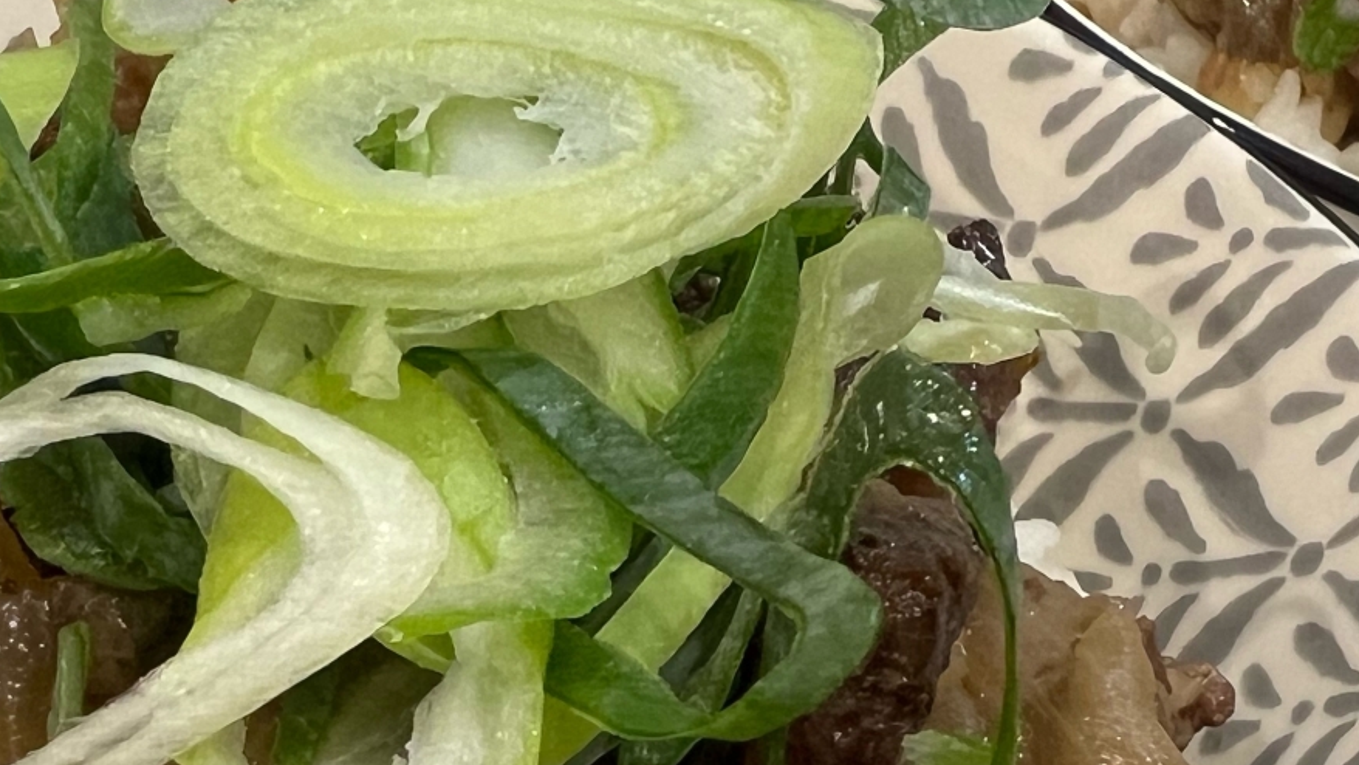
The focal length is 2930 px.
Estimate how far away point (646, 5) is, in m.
0.154
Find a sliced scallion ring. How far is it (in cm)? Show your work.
Pixel: (528, 42)
Edge pixels: (132, 160), (875, 85)
Apparent size = √((875 − 132)² + (160 − 85)²) = 747 px
Physical size ≈ 3.8 cm
Depth = focal length × physical size / apparent size = 2930 × 3.8 / 747 = 14.9 cm
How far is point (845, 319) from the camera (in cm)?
16.3
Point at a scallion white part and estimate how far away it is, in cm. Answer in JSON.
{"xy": [141, 727], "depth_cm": 14.1}
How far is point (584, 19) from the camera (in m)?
0.153
